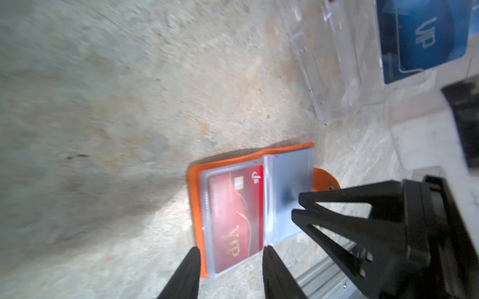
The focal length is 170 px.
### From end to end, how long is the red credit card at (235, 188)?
8.3 centimeters

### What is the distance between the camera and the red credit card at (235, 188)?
14.1 centimeters

